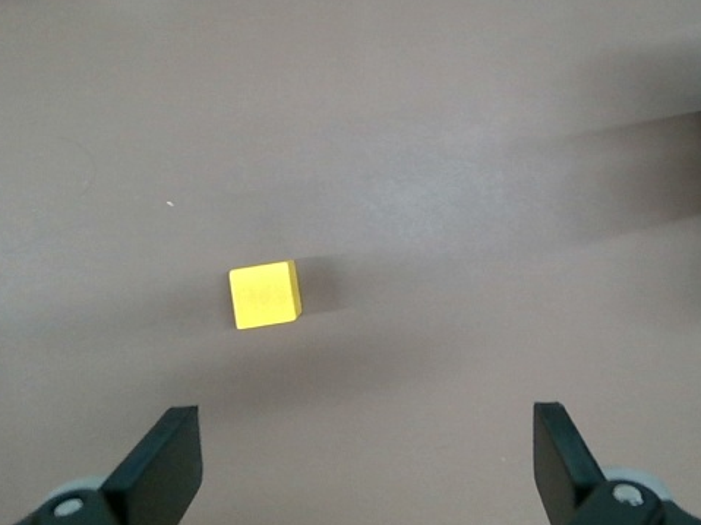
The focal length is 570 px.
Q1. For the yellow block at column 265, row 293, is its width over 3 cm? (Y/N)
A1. Y

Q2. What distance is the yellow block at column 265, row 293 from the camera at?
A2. 46.8 cm

